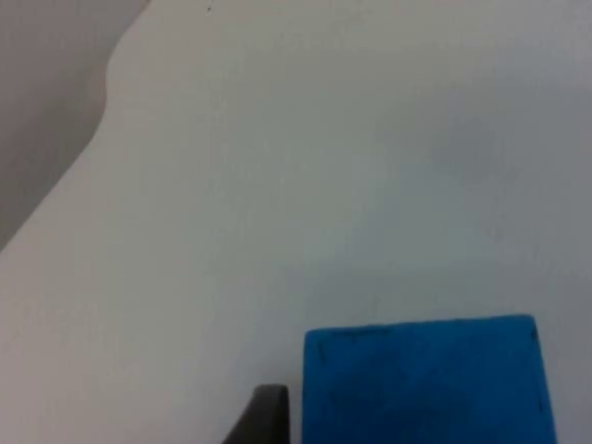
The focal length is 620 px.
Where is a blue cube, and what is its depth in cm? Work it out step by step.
Location: (430, 402)
Edges: (303, 401), (550, 401)
Size in the image = 550 - 303 = 247 px
Actual size: about 4.7 cm
Depth = focal length * actual size / size in the image = 620 * 4.7 / 247 = 11.8 cm
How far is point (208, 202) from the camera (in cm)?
23.1
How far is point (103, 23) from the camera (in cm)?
29.5
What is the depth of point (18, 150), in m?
0.281
